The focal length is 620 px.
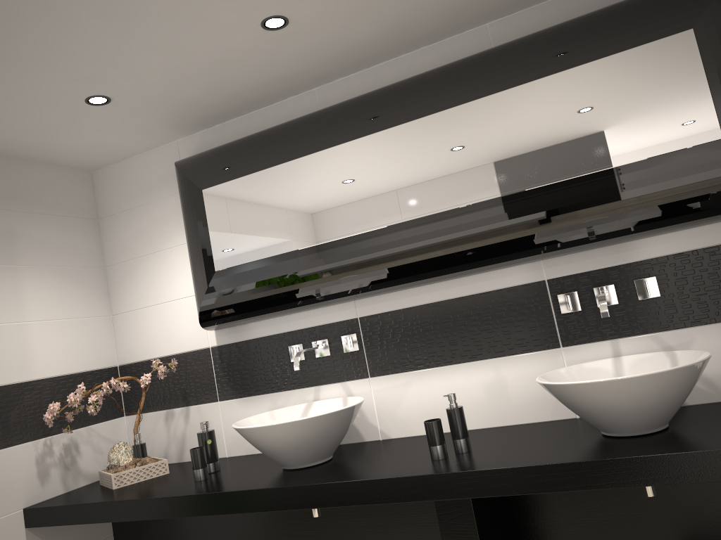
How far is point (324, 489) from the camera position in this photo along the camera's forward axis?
2177 millimetres

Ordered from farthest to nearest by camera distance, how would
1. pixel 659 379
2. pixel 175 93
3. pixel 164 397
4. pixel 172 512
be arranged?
pixel 164 397 → pixel 175 93 → pixel 172 512 → pixel 659 379

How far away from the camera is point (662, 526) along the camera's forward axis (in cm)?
216

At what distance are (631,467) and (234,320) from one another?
1.87m

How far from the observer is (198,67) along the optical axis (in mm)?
2576

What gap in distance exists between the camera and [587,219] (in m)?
2.27

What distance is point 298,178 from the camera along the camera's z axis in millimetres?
2731

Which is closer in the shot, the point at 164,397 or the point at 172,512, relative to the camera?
the point at 172,512

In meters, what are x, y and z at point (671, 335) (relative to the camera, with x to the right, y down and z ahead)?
(1.16, 0.32, 2.34)

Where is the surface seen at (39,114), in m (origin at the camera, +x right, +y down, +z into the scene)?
(-1.41, -0.59, 2.74)

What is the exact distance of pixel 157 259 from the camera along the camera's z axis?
3.38 meters

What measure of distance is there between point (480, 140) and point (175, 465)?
2238 mm

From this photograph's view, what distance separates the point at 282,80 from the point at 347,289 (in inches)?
39.6

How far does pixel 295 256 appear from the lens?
2.73m

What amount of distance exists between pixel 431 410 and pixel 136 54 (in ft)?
6.17

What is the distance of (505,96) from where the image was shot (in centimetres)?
237

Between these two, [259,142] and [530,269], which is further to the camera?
[259,142]

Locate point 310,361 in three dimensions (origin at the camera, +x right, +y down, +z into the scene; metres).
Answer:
(-0.24, 0.53, 2.96)

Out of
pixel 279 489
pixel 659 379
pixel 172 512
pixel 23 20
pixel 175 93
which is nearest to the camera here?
pixel 659 379

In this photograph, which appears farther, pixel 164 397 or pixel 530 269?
pixel 164 397

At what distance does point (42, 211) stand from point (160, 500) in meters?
1.66

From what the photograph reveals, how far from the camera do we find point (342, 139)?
2657 millimetres

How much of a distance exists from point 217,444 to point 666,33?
8.81ft
